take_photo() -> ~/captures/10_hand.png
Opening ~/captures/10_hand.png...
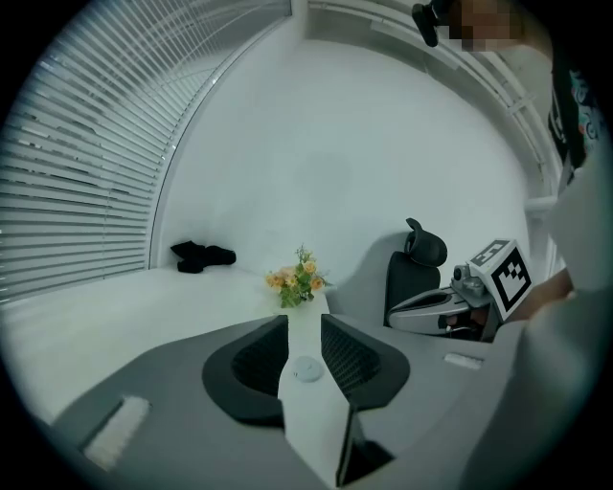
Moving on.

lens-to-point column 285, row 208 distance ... 61.1 cm
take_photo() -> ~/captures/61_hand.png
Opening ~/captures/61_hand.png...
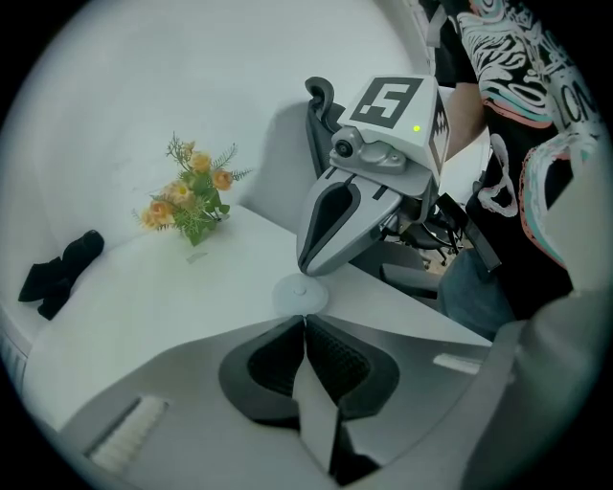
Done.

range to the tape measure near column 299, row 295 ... 13.8 cm
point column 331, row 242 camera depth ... 12.1 cm
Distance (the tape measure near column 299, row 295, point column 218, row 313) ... 8.1 cm
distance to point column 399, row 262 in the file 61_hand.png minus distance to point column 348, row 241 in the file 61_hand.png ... 47.8 cm
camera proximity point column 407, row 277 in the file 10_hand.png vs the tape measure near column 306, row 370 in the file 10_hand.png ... the tape measure near column 306, row 370 in the file 10_hand.png
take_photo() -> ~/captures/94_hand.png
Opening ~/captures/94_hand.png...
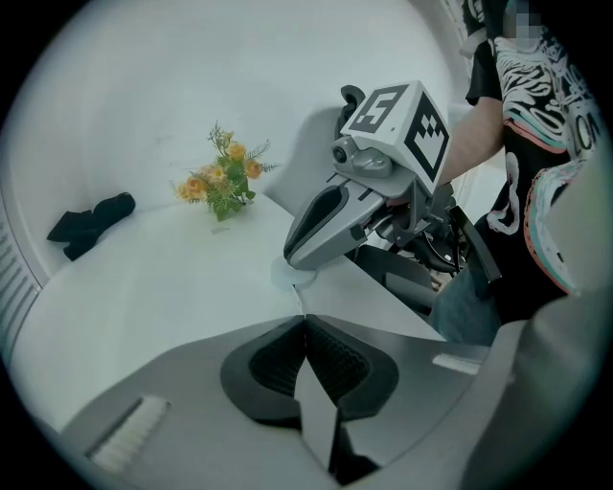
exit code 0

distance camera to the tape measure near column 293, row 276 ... 14.9 cm
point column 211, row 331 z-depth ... 9.7 cm
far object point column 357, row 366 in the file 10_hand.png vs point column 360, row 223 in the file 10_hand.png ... point column 360, row 223 in the file 10_hand.png
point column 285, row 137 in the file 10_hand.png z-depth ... 58.5 cm
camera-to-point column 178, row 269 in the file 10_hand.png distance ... 39.7 cm
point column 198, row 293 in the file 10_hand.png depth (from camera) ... 33.5 cm
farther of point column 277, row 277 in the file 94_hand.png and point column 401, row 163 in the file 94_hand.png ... point column 277, row 277 in the file 94_hand.png
